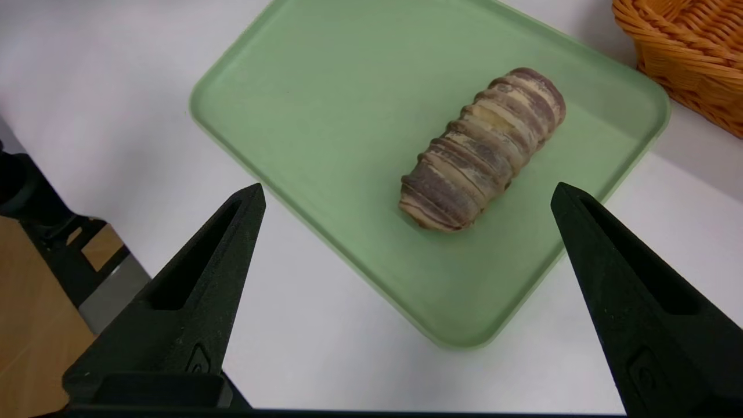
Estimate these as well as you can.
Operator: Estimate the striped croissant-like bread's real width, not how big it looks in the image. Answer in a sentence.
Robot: I'd say 6.3 centimeters.
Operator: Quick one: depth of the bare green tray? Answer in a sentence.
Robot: I'd say 37.0 centimeters.
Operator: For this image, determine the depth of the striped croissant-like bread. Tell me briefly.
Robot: Approximately 27.4 centimeters.
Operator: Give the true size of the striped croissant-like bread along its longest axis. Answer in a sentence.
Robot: My estimate is 14.6 centimeters.
